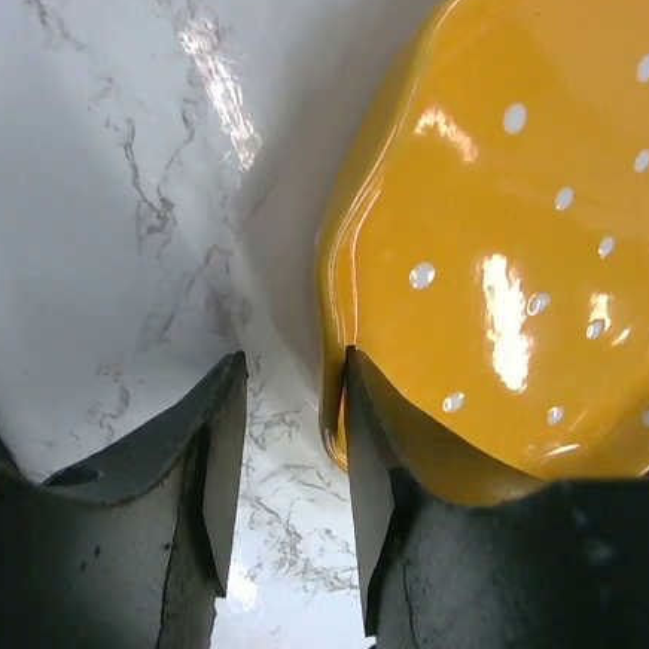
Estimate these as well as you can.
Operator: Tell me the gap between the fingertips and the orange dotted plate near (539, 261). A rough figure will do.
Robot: 8 centimeters.
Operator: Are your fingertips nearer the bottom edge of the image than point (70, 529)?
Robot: No.
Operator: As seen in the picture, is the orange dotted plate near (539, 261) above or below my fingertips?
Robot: Above.
